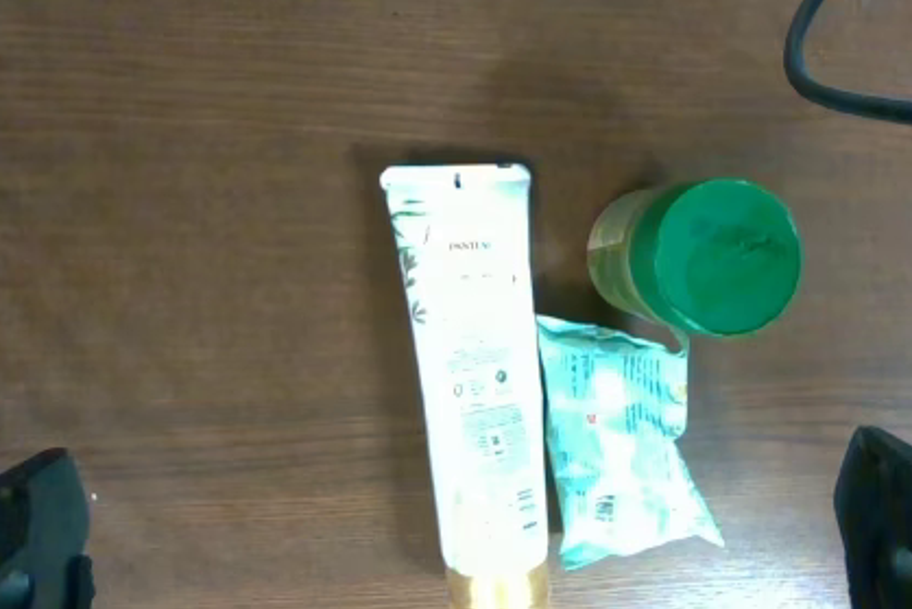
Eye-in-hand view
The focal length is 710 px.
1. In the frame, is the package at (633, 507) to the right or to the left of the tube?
Right.
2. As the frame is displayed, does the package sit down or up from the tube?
Down.
